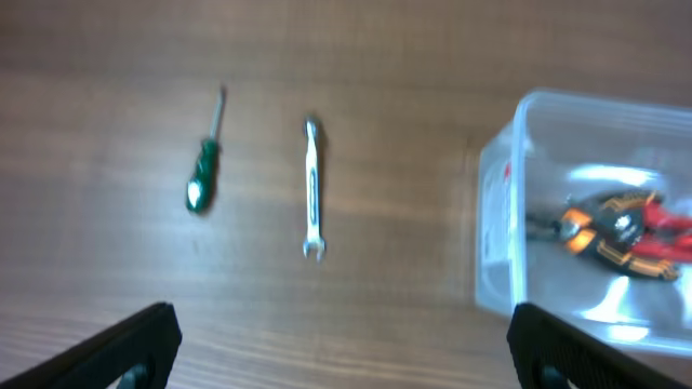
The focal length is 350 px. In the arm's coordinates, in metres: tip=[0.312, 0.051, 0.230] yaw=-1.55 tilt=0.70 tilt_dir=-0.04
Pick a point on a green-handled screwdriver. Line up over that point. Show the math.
Green-handled screwdriver: pixel (202, 182)
Where the gripper would land: (333, 294)
Gap right in the picture ~ -0.125 m
Gap up in the picture ~ 0.102 m
Picture right, in the arm's axes = (cos(yaw), sin(yaw)) = (cos(-1.55), sin(-1.55)) = (0.021, -1.000)
Picture up, in the arm's axes = (-sin(yaw), cos(yaw)) = (1.000, 0.021)
Move = gap right * picture right + gap up * picture up = -0.125 * (0.021, -1.000) + 0.102 * (1.000, 0.021) = (0.099, 0.127) m
Goal = tip + move = (0.312, 0.051) + (0.099, 0.127) = (0.411, 0.178) m
Length of the move = sqrt(0.099**2 + 0.127**2) = 0.161 m
Lined up to begin with (within 0.02 m)? 0.161 >= 0.02, so no
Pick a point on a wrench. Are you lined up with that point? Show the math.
Wrench: pixel (314, 243)
Where the gripper would land: (333, 294)
Gap right in the picture ~ -0.019 m
Gap up in the picture ~ 0.046 m
Picture right, in the arm's axes = (cos(yaw), sin(yaw)) = (cos(-1.55), sin(-1.55)) = (0.021, -1.000)
Picture up, in the arm's axes = (-sin(yaw), cos(yaw)) = (1.000, 0.021)
Move = gap right * picture right + gap up * picture up = -0.019 * (0.021, -1.000) + 0.046 * (1.000, 0.021) = (0.046, 0.020) m
Goal = tip + move = (0.312, 0.051) + (0.046, 0.020) = (0.358, 0.071) m
Length of the move = sqrt(0.046**2 + 0.020**2) = 0.050 m
Lined up (within 0.02 m)? 0.050 >= 0.02, so no
